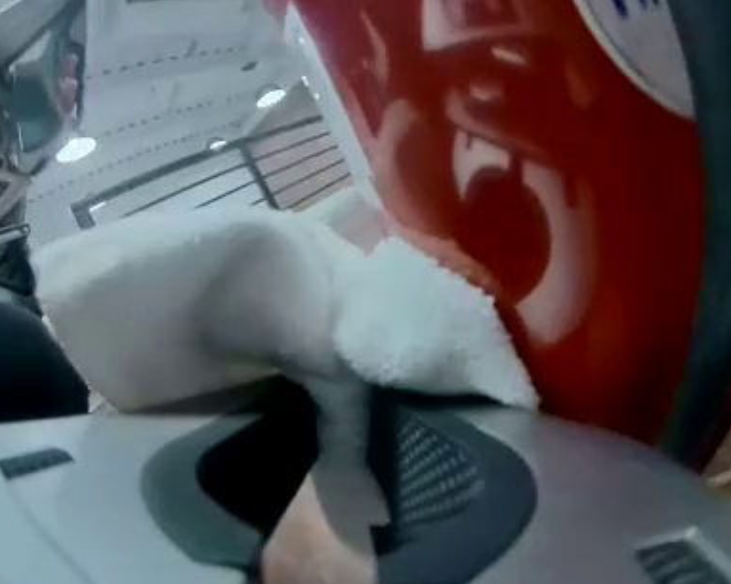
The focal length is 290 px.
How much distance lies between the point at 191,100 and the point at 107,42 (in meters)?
2.678

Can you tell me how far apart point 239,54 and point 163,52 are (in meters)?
1.397

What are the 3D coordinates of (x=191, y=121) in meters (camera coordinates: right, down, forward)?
(-3.926, -3.678, 5.043)

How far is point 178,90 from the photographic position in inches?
145.57

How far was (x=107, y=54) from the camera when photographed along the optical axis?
196.1cm

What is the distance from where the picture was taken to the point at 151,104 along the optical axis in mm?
3616

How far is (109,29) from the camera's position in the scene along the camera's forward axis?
1.620 meters

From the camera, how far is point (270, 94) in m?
3.736

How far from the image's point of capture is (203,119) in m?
5.214

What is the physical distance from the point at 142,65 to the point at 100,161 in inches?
127.65

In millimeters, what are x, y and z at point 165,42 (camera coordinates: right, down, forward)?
(-2701, -3185, 2398)

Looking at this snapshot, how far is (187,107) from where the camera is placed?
447.8 centimetres

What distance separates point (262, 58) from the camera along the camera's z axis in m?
3.951

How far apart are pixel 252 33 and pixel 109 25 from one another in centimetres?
232.5

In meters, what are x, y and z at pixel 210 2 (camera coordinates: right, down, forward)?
(-1.746, -3.156, 1.940)

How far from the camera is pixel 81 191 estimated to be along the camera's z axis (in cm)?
465.0
